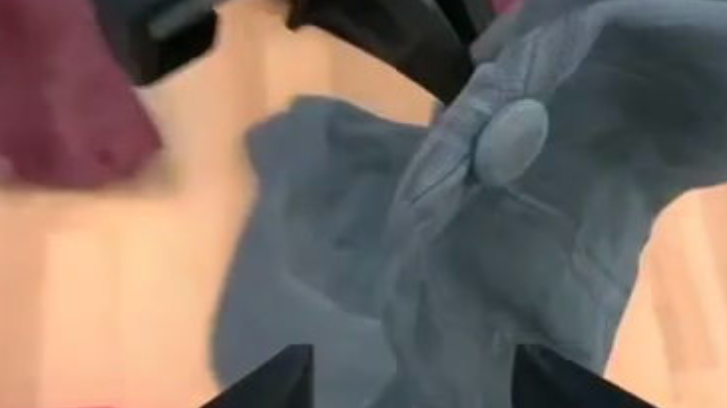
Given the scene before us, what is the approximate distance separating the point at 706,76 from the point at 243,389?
0.103m

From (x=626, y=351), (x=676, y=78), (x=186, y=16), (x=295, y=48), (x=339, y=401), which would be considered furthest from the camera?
(x=295, y=48)

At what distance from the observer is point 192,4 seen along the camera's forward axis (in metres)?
0.185

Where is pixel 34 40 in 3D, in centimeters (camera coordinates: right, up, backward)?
(-18.9, 9.3, -37.1)

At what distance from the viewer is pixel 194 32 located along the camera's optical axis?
0.208m

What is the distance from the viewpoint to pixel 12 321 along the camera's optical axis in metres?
0.366

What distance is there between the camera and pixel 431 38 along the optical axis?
210 millimetres

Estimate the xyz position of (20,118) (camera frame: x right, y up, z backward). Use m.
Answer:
(-0.203, 0.050, -0.378)

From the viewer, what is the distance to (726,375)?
1.297ft

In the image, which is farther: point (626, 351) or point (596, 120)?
point (626, 351)

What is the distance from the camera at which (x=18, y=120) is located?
378mm

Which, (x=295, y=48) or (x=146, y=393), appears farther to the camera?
(x=295, y=48)

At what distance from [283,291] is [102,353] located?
0.111m

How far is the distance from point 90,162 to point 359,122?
6.77 inches

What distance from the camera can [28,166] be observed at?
390mm

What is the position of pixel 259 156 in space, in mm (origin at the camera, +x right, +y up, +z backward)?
(-68, 30, -423)

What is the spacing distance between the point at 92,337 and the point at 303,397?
32.2cm

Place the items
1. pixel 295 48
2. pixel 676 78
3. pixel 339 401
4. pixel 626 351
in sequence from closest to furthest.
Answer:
pixel 676 78
pixel 339 401
pixel 626 351
pixel 295 48

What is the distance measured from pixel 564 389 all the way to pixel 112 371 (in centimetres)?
33.3

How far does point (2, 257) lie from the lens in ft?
1.248

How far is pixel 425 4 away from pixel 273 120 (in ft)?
0.776

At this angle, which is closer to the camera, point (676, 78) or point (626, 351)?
point (676, 78)

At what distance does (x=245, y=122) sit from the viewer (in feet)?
1.424
